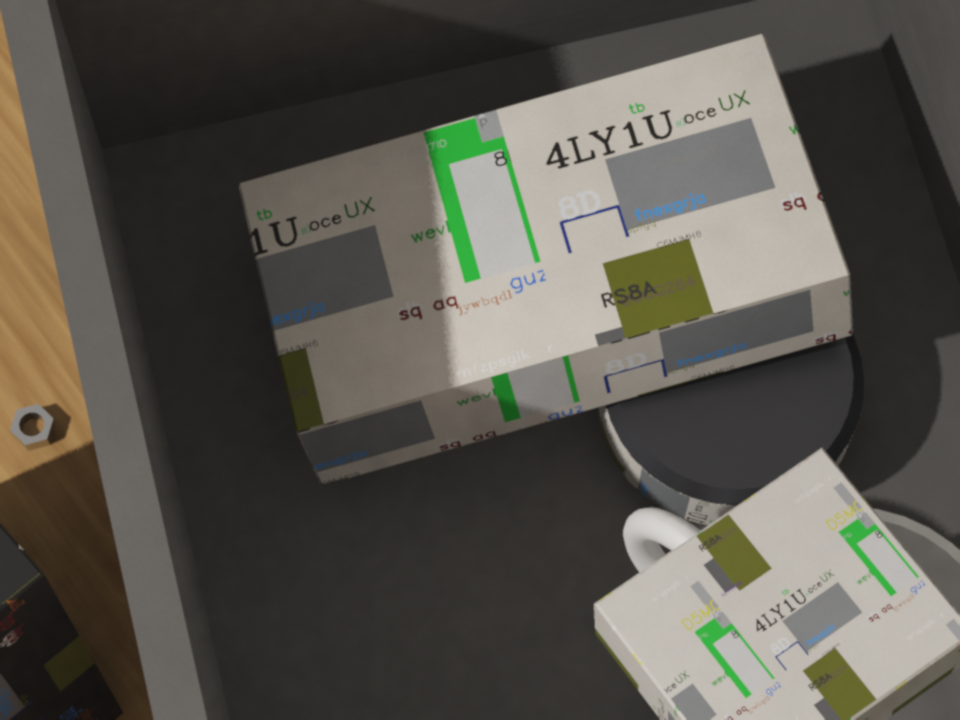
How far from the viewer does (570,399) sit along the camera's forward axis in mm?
871

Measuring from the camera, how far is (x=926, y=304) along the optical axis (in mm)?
933

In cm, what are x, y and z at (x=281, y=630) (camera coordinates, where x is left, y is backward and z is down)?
(6.5, -89.5, 8.8)

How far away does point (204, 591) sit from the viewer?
2.949 ft

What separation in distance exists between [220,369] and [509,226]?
0.120 m

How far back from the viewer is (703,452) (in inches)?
34.58

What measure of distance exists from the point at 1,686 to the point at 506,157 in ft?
0.785

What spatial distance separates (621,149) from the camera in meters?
0.877

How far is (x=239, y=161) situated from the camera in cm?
94.9

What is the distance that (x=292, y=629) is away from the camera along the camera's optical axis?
89.5 centimetres

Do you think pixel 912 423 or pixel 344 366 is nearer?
pixel 344 366

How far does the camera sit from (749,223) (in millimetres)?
857

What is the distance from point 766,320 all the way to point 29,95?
0.787 feet

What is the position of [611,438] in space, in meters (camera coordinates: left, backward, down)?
(-0.043, -0.897, 0.026)

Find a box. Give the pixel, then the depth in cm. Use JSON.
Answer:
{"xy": [545, 260], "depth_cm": 86.2}

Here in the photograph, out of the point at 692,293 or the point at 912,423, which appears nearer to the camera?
the point at 692,293

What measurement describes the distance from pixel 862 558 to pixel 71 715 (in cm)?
25.1

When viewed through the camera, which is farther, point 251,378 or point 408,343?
point 251,378
